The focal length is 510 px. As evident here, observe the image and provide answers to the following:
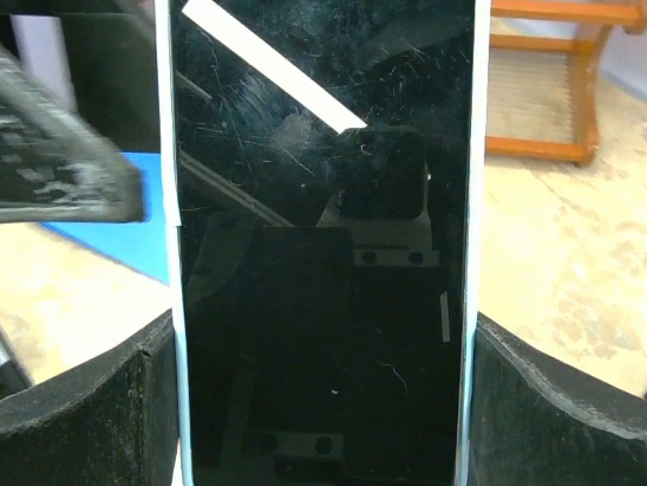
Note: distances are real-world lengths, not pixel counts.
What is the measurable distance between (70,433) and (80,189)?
0.214 feet

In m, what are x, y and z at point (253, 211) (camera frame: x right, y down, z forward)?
(-0.016, -0.007, 0.118)

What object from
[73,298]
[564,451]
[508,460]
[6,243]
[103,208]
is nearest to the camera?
[564,451]

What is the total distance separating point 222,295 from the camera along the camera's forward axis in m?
0.12

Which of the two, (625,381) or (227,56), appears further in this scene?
(625,381)

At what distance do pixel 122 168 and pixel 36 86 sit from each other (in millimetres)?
26

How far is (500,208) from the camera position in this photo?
53.9 cm

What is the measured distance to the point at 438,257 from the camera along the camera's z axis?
11.7 centimetres

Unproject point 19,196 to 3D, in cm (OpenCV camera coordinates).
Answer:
(-7.3, -1.1, 12.5)

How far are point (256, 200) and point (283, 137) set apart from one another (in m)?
0.01

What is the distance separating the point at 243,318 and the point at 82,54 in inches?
5.45

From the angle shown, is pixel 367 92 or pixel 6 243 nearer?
pixel 367 92

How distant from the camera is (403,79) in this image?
4.43 inches

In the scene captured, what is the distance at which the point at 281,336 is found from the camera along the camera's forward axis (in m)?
0.12

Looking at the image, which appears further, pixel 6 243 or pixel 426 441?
pixel 6 243

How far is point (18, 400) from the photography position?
8.3 cm

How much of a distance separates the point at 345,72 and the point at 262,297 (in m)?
0.05

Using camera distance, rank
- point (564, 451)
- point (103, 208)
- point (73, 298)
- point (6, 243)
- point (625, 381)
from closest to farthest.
point (564, 451) → point (103, 208) → point (625, 381) → point (73, 298) → point (6, 243)

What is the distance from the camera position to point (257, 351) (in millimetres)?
122

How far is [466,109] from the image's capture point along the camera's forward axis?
11.2 centimetres

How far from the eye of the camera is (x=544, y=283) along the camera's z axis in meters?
0.49

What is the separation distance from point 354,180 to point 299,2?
4.0 cm

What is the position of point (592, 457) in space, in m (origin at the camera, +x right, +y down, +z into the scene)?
(0.038, 0.030, 0.069)
